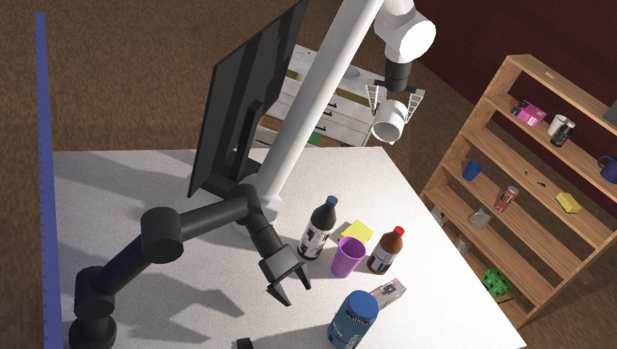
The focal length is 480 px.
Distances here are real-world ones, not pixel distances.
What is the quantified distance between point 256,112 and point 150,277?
0.512 metres

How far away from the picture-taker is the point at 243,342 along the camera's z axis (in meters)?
1.094

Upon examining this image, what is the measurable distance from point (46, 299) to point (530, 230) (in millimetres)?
2176

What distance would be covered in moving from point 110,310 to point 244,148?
63.3 centimetres

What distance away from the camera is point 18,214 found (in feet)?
6.533

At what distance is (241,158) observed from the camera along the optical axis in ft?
4.680

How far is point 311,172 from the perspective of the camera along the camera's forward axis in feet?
5.416

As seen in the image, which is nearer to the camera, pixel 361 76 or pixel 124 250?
pixel 124 250

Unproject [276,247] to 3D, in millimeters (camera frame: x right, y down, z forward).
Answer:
(-75, 170, 1110)

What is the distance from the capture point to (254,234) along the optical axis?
43.81 inches

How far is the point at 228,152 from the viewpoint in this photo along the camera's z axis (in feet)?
4.392

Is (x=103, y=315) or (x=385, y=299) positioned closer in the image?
(x=103, y=315)

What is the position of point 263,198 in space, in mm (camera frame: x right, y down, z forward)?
(-122, 65, 1279)

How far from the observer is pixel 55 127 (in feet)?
7.986

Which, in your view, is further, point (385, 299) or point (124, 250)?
point (385, 299)

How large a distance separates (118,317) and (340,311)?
500 millimetres

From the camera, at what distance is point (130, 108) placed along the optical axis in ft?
8.958

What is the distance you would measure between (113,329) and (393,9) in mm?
902

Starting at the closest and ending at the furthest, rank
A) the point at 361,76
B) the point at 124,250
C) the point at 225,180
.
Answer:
the point at 124,250 < the point at 225,180 < the point at 361,76

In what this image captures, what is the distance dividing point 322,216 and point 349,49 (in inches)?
17.24

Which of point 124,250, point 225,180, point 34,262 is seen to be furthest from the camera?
point 34,262

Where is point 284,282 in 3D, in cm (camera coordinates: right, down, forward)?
(-6.3, 28.6, 126.7)

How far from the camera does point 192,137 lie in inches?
106.53
